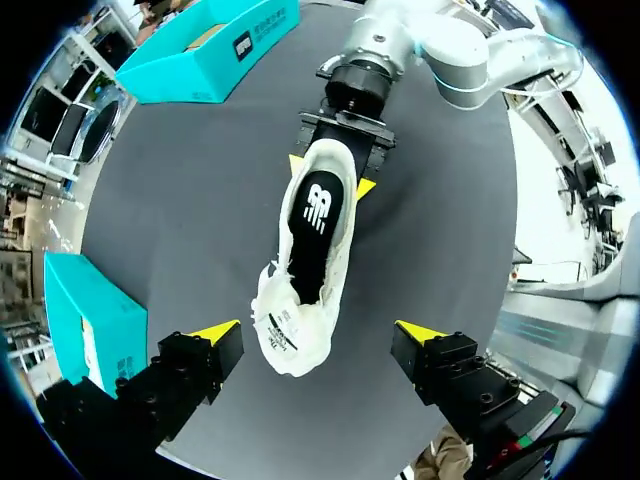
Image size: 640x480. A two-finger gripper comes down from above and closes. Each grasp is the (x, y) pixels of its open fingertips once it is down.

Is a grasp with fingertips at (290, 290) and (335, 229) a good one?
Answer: No

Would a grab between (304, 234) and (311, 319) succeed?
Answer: No

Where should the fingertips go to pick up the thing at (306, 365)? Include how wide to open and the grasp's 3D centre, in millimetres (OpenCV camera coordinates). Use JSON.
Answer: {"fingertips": [[266, 267], [349, 287]], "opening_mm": 90, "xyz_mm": [-11, 34, 217]}

